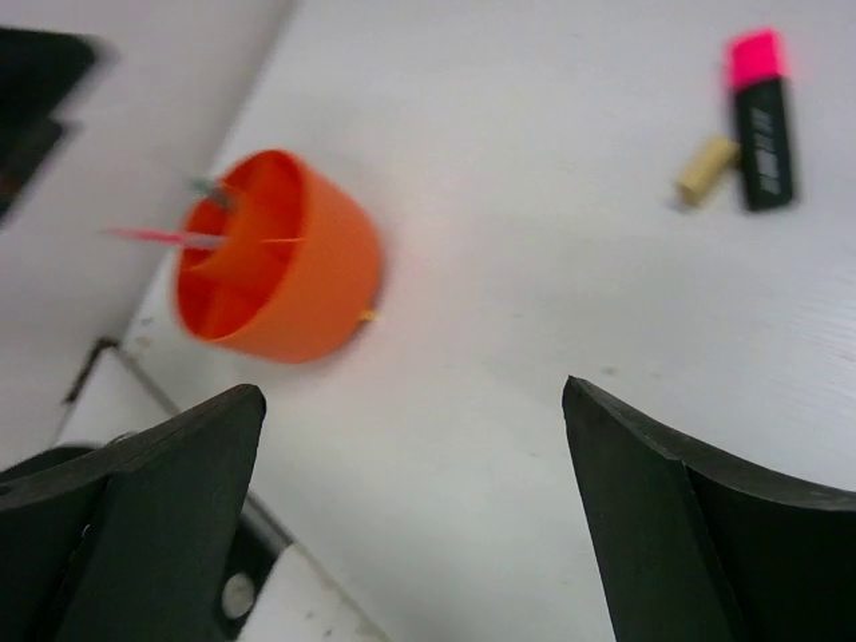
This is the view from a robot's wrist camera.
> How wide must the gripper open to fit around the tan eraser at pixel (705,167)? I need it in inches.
0.7 inches
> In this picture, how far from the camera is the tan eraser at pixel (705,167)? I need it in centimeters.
28.3 centimeters
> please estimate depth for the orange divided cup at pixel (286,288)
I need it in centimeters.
32.8 centimeters
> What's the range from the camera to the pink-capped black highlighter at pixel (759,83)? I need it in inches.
11.2 inches
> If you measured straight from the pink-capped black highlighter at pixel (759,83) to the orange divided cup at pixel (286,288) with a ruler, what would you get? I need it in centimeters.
29.2 centimeters
